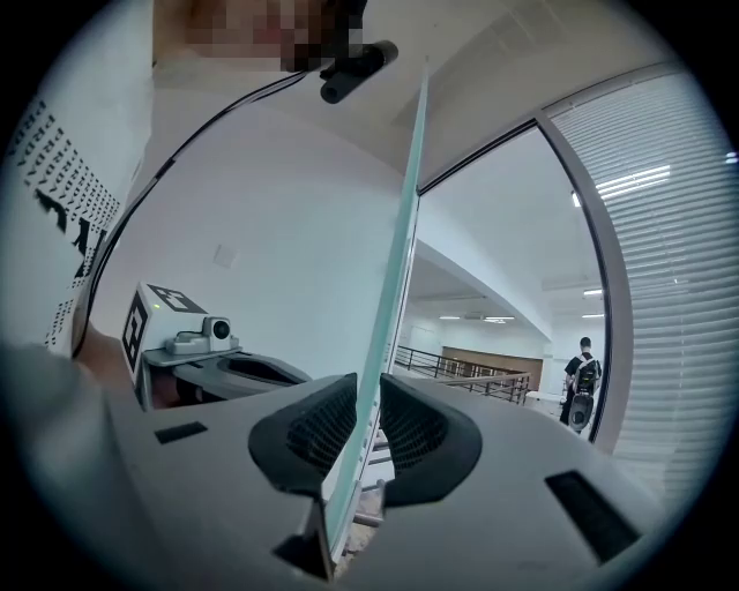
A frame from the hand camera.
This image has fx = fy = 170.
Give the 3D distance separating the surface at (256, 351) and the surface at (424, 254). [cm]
A string stretched from the surface at (256, 351) to the surface at (424, 254) would measure 144.3 cm.
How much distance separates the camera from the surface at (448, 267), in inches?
In this image, the depth of the surface at (448, 267) is roughly 64.6 in.
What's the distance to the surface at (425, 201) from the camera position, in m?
The camera sees the surface at (425, 201) at a depth of 1.488 m.
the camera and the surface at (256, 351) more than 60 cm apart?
yep
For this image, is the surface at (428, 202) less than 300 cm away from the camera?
yep
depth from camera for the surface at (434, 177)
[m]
Looking through the camera, the surface at (434, 177) is about 1.223 m away.
